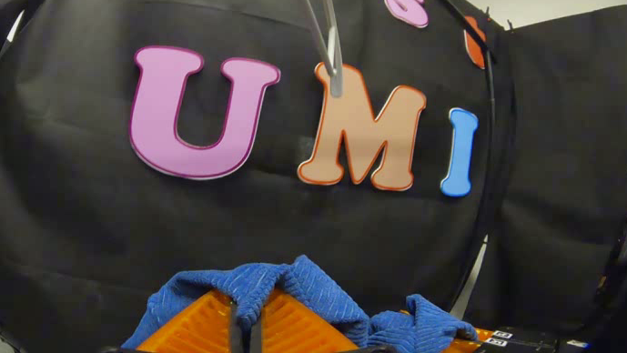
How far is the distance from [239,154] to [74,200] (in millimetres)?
334

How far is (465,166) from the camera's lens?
756mm

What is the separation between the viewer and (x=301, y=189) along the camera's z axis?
0.581 metres

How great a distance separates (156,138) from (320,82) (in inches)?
14.18

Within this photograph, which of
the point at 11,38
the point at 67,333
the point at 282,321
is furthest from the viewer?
the point at 67,333

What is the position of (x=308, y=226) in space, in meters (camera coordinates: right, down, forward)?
(-0.007, 0.116, 0.593)

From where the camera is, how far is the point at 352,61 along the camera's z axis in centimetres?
63.2

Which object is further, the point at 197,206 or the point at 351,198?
the point at 351,198

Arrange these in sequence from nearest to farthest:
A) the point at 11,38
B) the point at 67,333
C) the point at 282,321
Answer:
the point at 282,321 < the point at 11,38 < the point at 67,333

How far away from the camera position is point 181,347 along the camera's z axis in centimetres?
7.9

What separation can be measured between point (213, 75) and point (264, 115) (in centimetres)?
13.6

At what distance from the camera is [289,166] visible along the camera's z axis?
56.6cm

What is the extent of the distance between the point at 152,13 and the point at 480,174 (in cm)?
99.3

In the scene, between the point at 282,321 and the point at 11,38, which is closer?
the point at 282,321

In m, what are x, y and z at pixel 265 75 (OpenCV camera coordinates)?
(-0.090, -0.225, 0.537)

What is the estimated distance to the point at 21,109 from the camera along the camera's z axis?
323mm

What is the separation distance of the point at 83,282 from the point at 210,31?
0.639m

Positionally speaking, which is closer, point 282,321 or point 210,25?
point 282,321

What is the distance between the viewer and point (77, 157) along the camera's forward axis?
39.3 centimetres

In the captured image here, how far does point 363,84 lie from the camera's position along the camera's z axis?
62.7cm

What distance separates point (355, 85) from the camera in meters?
0.612

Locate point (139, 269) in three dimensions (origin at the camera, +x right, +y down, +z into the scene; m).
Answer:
(-0.314, 0.213, 0.455)

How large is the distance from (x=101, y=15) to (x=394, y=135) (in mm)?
728
